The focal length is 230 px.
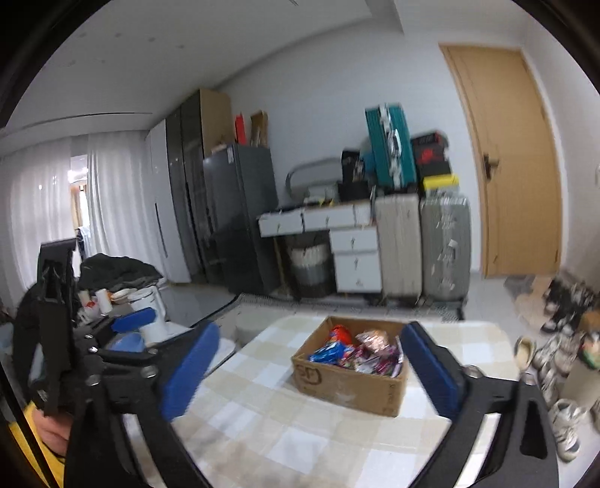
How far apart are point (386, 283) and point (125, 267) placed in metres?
2.227

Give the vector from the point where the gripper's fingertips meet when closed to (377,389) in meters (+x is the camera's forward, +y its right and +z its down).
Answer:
(0.202, 0.110, 0.180)

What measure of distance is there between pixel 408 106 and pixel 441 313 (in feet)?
6.557

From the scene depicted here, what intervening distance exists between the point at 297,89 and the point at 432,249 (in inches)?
90.27

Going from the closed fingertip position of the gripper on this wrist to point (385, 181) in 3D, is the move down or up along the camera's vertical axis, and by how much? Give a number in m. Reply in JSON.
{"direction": "up", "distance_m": 0.641}

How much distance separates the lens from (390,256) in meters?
1.664

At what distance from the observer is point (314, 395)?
42.5 centimetres

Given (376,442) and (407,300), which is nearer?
(376,442)

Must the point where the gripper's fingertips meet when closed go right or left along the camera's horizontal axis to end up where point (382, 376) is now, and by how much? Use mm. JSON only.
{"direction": "right", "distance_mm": 113}

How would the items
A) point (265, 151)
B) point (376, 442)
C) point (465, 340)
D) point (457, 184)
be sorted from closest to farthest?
point (376, 442), point (465, 340), point (457, 184), point (265, 151)

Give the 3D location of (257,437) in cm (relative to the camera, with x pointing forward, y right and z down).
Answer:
(34.2, -10.4, 34.7)

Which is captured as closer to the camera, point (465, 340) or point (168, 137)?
point (465, 340)

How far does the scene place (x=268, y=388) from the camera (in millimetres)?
482

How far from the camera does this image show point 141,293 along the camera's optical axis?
0.891m

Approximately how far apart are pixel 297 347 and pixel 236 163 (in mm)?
1993

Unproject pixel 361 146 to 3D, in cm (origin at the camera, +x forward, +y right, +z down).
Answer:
(212.4, 51.7, -115.8)

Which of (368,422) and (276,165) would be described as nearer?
(368,422)

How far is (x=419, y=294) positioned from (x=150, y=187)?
12.754 feet

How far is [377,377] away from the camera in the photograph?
325 mm

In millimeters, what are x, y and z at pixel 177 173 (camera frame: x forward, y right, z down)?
(2658, -1860, -1209)

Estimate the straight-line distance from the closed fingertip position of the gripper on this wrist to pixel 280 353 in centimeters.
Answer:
54.1

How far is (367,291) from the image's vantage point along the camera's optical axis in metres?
1.847

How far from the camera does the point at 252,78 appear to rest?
7.654 feet

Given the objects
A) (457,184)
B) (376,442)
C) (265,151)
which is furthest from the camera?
(265,151)

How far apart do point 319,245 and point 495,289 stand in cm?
181.4

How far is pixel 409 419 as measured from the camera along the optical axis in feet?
1.082

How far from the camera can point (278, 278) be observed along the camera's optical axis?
244.5 centimetres
